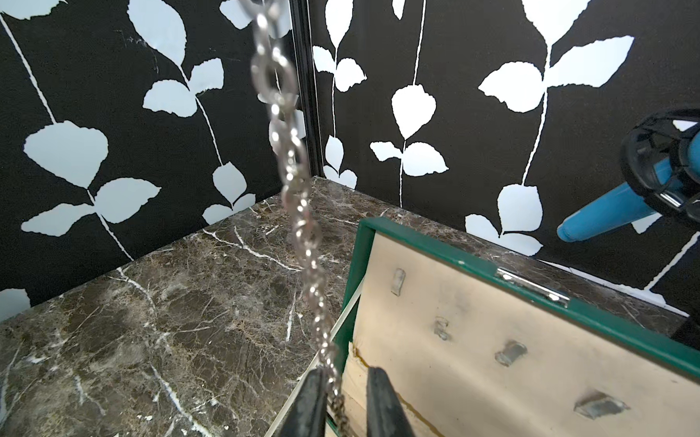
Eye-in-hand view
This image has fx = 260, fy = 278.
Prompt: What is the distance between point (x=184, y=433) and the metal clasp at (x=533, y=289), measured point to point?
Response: About 35.0 centimetres apart.

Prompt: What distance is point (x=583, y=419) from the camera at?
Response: Somewhere near 13.5 centimetres.

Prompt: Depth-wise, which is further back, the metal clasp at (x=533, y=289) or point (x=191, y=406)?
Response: Point (x=191, y=406) is the more distant one.

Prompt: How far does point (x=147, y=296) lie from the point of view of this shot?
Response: I'd estimate 42.1 centimetres.

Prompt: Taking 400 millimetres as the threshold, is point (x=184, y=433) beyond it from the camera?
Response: no

